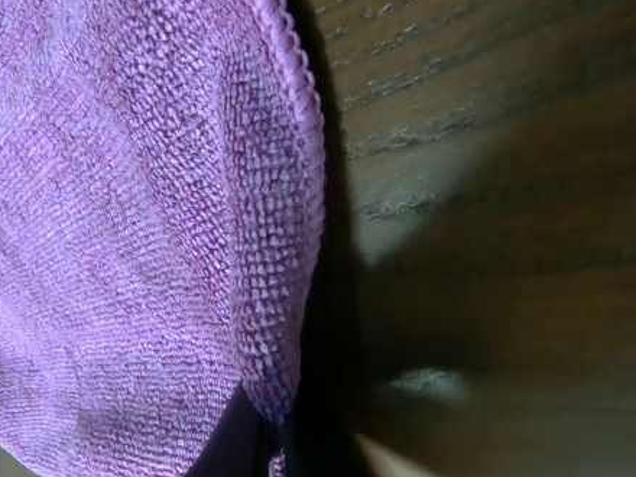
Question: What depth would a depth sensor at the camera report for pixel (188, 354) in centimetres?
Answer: 10.7 cm

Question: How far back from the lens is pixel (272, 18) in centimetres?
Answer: 6.3 cm

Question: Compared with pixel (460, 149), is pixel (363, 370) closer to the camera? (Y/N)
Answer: N

